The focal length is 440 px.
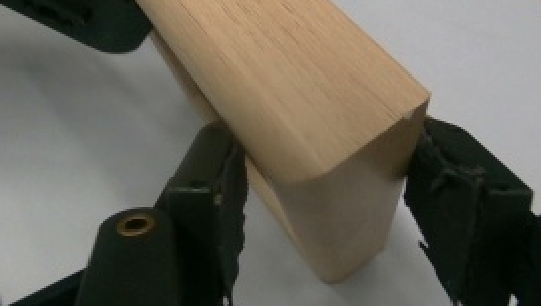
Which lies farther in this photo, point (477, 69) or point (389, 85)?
point (477, 69)

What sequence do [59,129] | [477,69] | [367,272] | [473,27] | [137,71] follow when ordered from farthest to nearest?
[473,27], [477,69], [137,71], [59,129], [367,272]

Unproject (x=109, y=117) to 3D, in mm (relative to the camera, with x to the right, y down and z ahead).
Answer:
(-78, -17, 215)

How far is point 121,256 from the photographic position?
6.2cm

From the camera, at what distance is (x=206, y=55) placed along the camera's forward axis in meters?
0.09

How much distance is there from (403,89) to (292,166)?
2.4 centimetres

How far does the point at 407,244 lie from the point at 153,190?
11.3 cm

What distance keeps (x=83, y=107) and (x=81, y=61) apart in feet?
0.11

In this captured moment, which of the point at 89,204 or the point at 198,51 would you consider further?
the point at 89,204

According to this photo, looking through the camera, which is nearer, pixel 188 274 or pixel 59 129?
pixel 188 274

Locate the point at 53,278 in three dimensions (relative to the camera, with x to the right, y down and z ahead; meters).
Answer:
(-0.083, 0.048, 0.171)

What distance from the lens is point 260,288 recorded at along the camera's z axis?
0.574 ft

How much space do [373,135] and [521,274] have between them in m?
0.03

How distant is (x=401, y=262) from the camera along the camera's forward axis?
185 millimetres

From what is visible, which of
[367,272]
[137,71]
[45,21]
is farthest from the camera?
[137,71]

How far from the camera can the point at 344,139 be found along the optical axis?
0.07 m

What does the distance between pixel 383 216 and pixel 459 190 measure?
0.182 feet

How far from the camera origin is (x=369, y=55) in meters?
0.08

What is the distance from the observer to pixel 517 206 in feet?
0.22

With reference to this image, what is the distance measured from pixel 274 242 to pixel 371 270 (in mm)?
42

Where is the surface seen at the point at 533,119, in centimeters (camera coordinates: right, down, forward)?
(14.8, -1.9, 23.8)

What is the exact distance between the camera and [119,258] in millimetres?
62

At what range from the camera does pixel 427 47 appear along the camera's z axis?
264 mm
